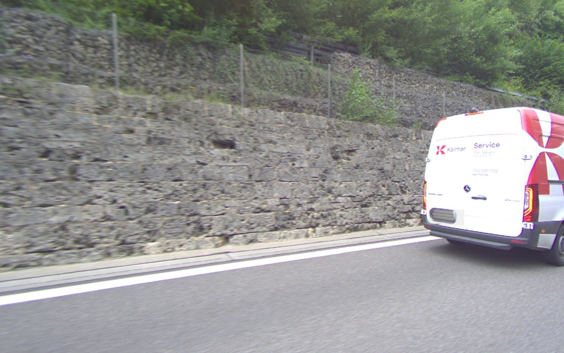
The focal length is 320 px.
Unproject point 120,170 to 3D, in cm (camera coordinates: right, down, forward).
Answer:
(-275, -9, 541)

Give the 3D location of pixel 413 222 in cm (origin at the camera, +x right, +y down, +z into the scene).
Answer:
(215, 71, 524)

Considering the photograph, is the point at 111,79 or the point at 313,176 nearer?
the point at 111,79

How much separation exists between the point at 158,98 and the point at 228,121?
142 cm

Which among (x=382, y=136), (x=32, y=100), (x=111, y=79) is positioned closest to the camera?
(x=32, y=100)

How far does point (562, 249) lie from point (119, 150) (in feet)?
28.2

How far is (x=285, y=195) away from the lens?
23.0 feet

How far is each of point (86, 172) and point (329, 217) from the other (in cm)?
494

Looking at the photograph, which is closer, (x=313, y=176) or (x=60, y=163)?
(x=60, y=163)

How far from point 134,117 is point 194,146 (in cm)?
117

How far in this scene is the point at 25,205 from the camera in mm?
4634

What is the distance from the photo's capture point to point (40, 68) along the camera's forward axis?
224 inches

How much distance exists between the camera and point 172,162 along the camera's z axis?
5.91m

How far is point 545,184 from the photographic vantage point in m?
5.15

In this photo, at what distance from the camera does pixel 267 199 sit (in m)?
6.72

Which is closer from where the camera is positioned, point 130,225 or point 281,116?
point 130,225

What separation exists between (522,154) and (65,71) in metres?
7.88

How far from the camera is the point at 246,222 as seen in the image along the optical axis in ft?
20.9

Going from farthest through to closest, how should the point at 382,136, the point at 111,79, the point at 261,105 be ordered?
1. the point at 382,136
2. the point at 261,105
3. the point at 111,79

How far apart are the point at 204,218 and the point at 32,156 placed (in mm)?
2806

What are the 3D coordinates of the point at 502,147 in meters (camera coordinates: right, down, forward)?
(3.12, -0.39, 4.56)

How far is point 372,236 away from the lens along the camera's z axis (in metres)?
7.21

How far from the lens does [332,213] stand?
295 inches
